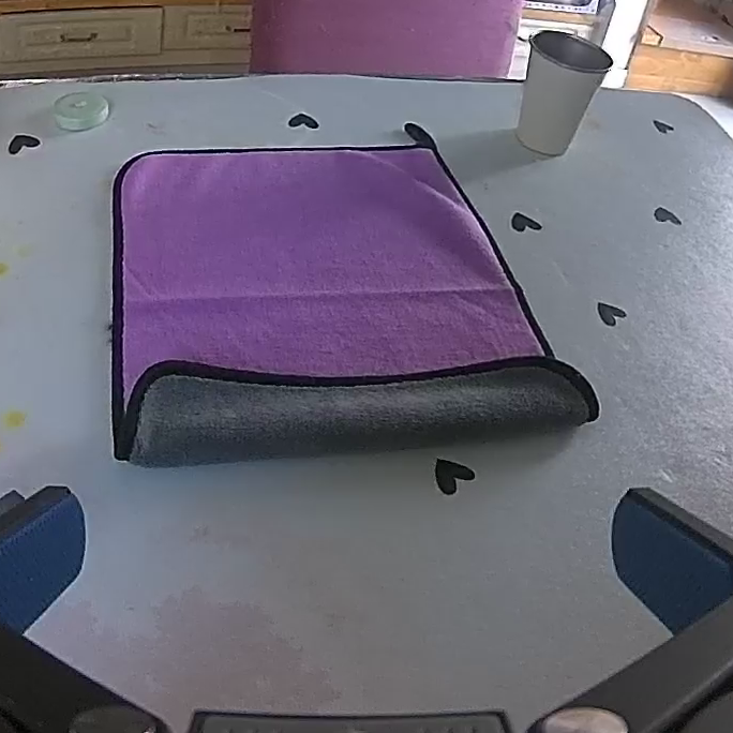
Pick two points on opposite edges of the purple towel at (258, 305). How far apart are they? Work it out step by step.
Real size ≈ 29.6 cm
Opposite edges: (114, 309), (521, 298)
Size in the image = √((521 - 114)² + (309 - 298)²) = 407 px
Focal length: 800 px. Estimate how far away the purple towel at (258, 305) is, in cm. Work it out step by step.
Depth = focal length × real size / size in the image = 800 × 29.6 / 407 = 58.2 cm
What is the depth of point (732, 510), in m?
0.475
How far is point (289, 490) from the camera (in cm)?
44.7
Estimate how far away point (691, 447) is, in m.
0.513
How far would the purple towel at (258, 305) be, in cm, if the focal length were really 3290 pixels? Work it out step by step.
Depth = focal length × real size / size in the image = 3290 × 29.6 / 407 = 239.3 cm
